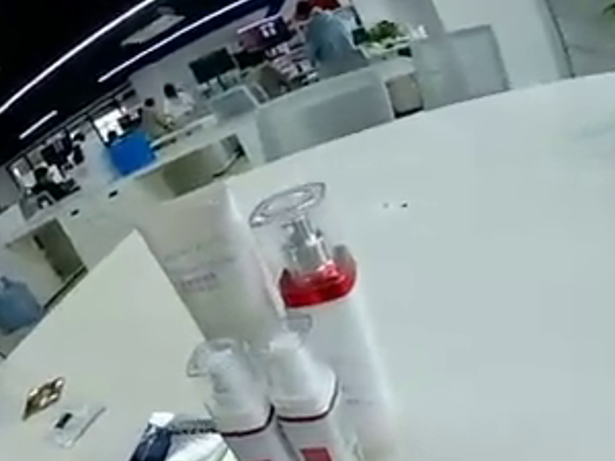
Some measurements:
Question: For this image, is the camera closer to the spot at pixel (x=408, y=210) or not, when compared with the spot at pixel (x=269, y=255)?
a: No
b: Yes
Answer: a: No

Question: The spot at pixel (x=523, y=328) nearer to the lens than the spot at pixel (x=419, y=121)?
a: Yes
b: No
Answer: a: Yes

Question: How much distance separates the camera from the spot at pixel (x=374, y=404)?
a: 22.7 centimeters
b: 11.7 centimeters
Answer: a: 22.7 centimeters

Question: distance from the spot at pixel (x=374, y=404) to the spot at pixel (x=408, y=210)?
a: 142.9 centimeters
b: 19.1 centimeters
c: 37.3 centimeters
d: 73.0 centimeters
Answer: c: 37.3 centimeters

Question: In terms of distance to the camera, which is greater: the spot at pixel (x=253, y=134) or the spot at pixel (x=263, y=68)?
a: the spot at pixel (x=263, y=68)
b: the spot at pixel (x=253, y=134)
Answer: a: the spot at pixel (x=263, y=68)

